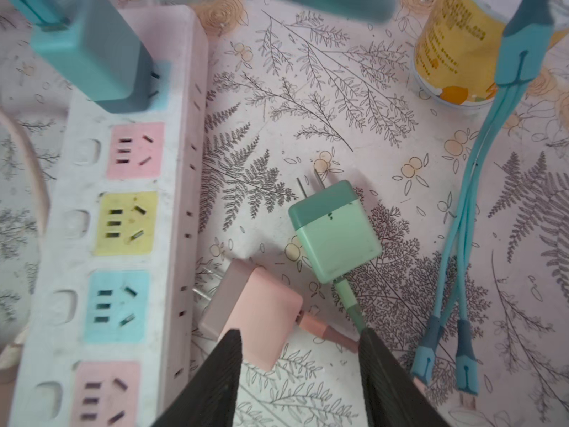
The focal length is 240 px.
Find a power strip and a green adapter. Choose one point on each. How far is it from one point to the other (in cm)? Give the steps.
Power strip: at (105, 367), depth ≈ 12.2 cm
Green adapter: at (330, 223), depth ≈ 13.5 cm
Offset in the image plane ≈ 13.5 cm
Depth offset = 13.5 - 12.2 = 1.3 cm
Straight-line distance = √(offset in the image plane² + depth offset²) = √(13.5² + 1.3²) = 13.6 cm
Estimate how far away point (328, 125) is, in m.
0.18
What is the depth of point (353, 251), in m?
0.13
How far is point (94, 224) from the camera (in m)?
0.14
